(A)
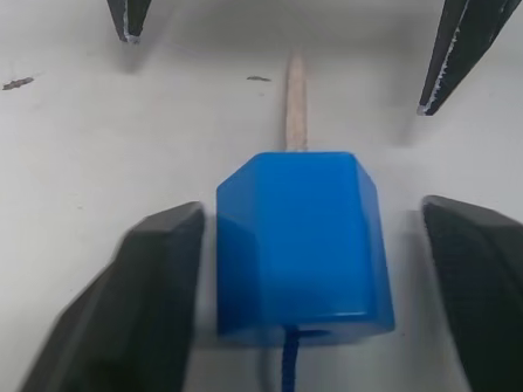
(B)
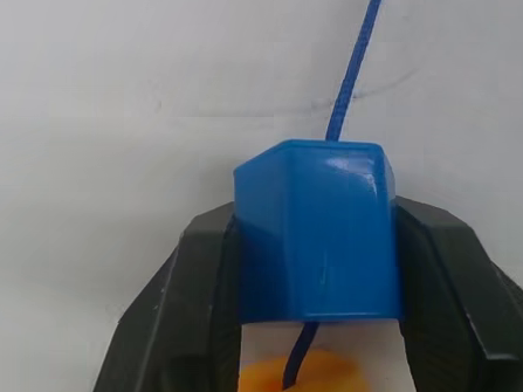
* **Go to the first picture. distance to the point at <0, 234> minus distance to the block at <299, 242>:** 2.2 cm.
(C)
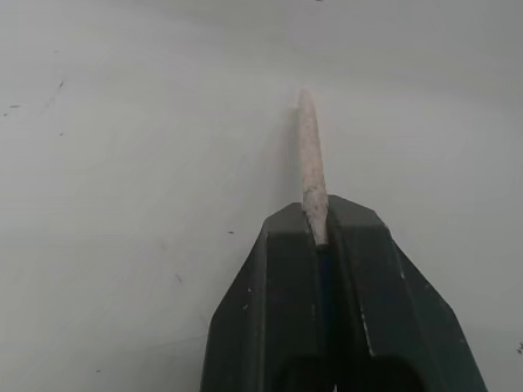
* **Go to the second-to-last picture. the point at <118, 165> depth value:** 12.1 cm.
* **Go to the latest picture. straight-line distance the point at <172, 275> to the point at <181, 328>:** 1.1 cm.
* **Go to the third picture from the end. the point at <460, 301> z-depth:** 7.7 cm.
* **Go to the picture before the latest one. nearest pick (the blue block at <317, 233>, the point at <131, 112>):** The blue block at <317, 233>.
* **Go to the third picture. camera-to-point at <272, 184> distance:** 11.1 cm.
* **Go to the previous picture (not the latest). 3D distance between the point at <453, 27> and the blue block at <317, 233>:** 6.9 cm.
